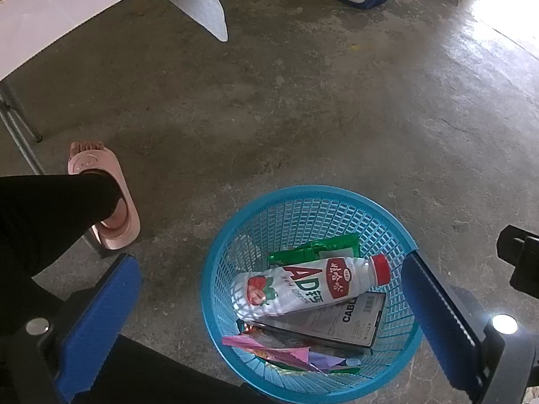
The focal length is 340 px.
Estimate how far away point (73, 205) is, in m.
0.375
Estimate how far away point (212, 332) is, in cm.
29.8
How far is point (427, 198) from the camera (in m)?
0.663
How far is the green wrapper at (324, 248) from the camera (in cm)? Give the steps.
Actual size ≈ 12.5 cm
Edge pixels: (267, 256), (358, 244)
Size in the image = √((358 − 267)² + (256 − 244)²) = 92 px
Distance = focal length × actual size / size in the image = 340 × 12.5 / 92 = 46.2 cm
